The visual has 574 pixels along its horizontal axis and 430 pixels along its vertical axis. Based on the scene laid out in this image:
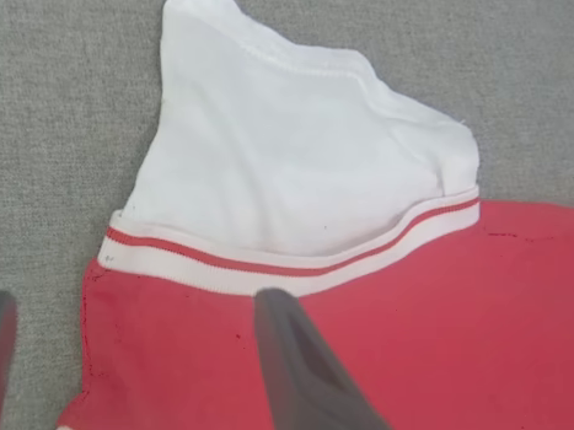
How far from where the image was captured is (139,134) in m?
0.228

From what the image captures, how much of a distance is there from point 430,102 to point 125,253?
17.2cm

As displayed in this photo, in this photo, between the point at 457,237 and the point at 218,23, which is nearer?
the point at 218,23

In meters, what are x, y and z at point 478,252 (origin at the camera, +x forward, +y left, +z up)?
(0.285, -0.083, -0.017)

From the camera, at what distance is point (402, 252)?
260 millimetres

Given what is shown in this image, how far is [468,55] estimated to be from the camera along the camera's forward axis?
329 mm

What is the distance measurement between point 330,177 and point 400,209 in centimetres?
3.5

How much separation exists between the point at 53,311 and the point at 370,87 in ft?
0.515

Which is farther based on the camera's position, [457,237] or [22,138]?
[457,237]

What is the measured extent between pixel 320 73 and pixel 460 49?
10.5cm

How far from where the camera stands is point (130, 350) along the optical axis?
0.194m

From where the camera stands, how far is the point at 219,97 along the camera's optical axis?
234 millimetres

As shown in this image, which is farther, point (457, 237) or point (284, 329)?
point (457, 237)

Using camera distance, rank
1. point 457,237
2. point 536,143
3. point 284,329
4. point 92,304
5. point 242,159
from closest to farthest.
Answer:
point 284,329
point 92,304
point 242,159
point 457,237
point 536,143

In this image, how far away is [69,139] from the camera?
0.696 feet

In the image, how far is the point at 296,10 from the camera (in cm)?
28.5

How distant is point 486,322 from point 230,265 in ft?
0.410

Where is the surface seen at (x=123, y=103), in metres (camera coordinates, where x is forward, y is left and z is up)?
(0.228, 0.062, 0.043)

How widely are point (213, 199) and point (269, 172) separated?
2.5 centimetres

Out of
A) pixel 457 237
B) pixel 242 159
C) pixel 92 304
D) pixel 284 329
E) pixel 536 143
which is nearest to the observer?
pixel 284 329

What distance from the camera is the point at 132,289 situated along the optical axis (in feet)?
0.654

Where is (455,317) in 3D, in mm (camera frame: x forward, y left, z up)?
(271, -70, -44)

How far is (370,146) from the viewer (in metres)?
0.255
